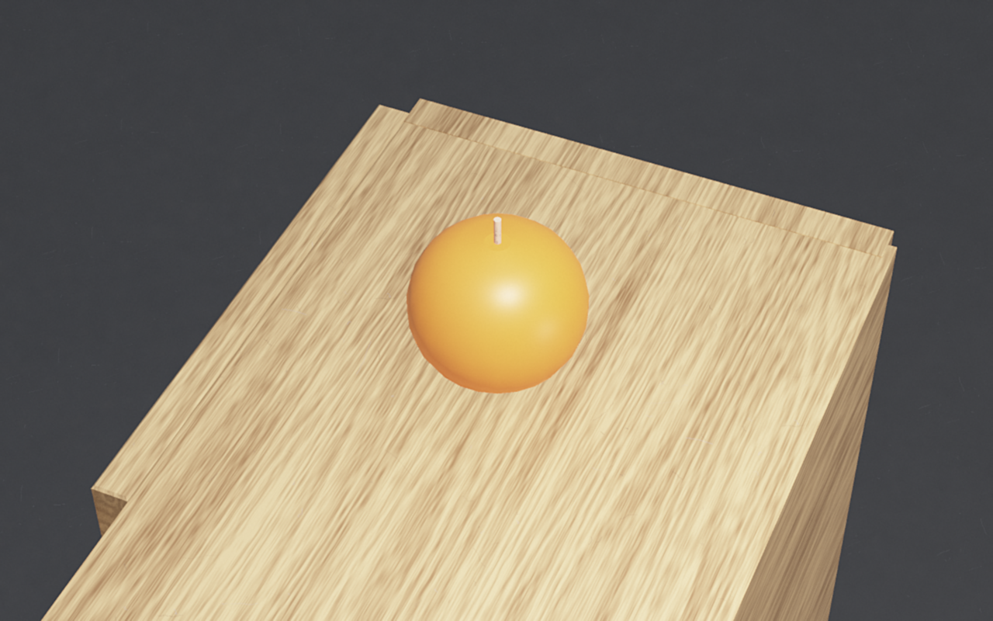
> Please tell me the depth of the spot at column 653, row 421 as seen from the camera. [mm] Number only.
717
> Which is nearer to us in this shot, the spot at column 304, row 445 or the spot at column 13, row 249?
spot at column 304, row 445
> Okay, the spot at column 500, row 447 versus the spot at column 49, row 71: which one's closer to the camera?
spot at column 500, row 447
